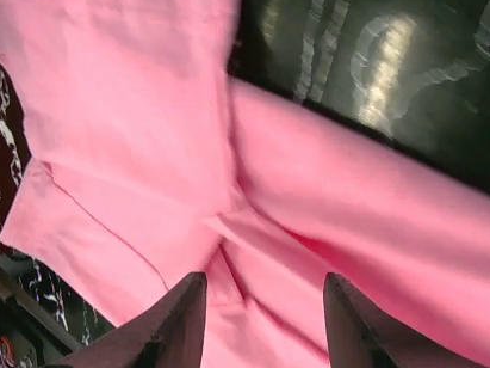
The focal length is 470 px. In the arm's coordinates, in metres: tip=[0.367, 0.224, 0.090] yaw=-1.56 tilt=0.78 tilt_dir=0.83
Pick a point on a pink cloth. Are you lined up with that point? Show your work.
Pink cloth: at (171, 167)
Spot straight below the gripper: (357, 217)
Error right in the image ≈ -0.100 m
Error up in the image ≈ 0.011 m
Image right, in the arm's axes = (cos(yaw), sin(yaw)) = (cos(-1.56), sin(-1.56)) = (0.011, -1.000)
Image up, in the arm's axes = (-sin(yaw), cos(yaw)) = (1.000, 0.011)
Move = error right * image right + error up * image up = -0.100 * (0.011, -1.000) + 0.011 * (1.000, 0.011) = (0.010, 0.100) m
New position = tip + move = (0.367, 0.224) + (0.010, 0.100) = (0.377, 0.324) m
Length of the move = sqrt(0.010^2 + 0.100^2) = 0.100 m
Lined up (within 0.02 m)? 0.100 >= 0.02, so no
